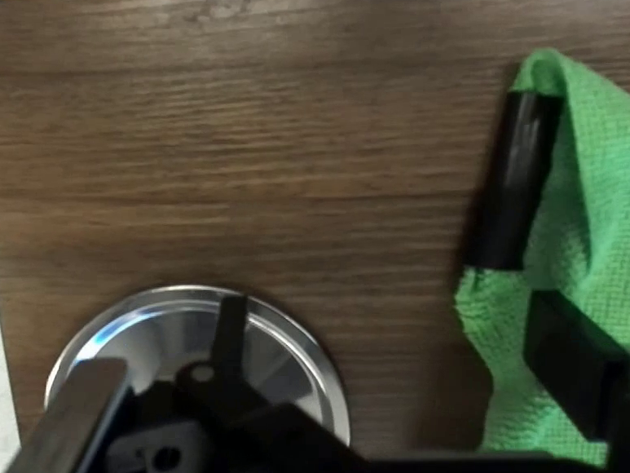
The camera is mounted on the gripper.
- depth of the spot at column 569, row 213
A) 87 mm
B) 174 mm
C) 44 mm
- B
- Find the distance between the spot at column 78, row 336 and the camera.
A) 191 mm
B) 571 mm
C) 111 mm
D) 331 mm
- A
- How much distance separates the camera from the spot at column 191, row 306?
A) 188 mm
B) 481 mm
C) 117 mm
D) 300 mm
- A
- distance camera the spot at column 459, row 112
A) 289 mm
B) 178 mm
- B
- Quick one: depth of the spot at column 373, row 214?
A) 57 mm
B) 32 mm
C) 103 mm
D) 185 mm
- D
- Tell me the distance from the viewpoint to the spot at column 443, row 44.
A) 175 mm
B) 303 mm
C) 101 mm
- A
- distance camera the spot at column 229, row 74
A) 105 mm
B) 63 mm
C) 296 mm
D) 177 mm
- D
